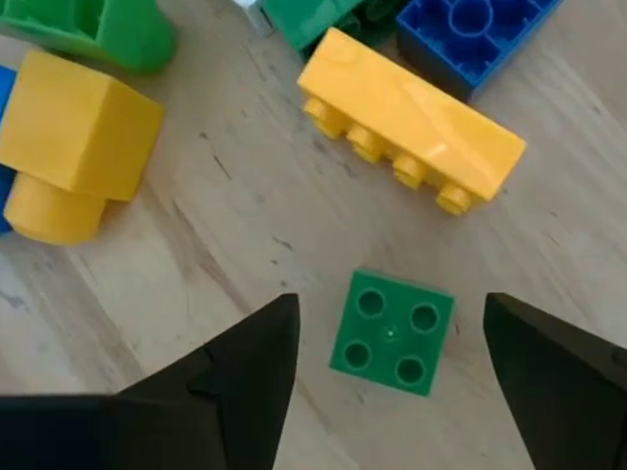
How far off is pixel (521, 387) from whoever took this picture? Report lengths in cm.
About 8.3 centimetres.
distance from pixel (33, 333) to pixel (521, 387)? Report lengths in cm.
Straight line: 17.6 centimetres.
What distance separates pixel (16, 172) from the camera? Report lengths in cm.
Around 15.0 centimetres.
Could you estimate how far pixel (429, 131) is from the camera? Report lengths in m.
Roughly 0.112 metres from the viewpoint.
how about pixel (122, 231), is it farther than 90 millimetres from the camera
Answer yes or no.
Yes
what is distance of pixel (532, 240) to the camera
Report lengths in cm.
Roughly 13.4 centimetres.
